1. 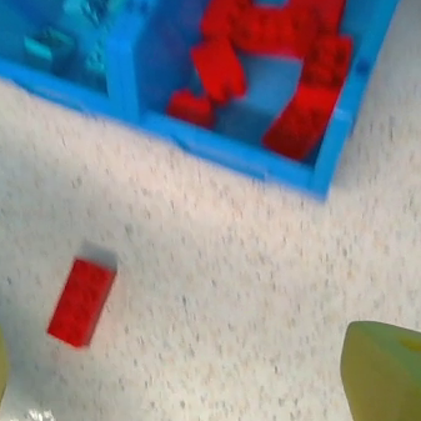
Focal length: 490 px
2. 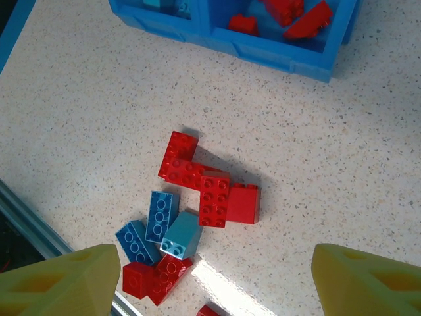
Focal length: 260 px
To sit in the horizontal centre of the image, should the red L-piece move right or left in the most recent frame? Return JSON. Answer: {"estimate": "left"}
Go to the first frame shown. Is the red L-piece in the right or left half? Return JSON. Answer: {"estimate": "left"}
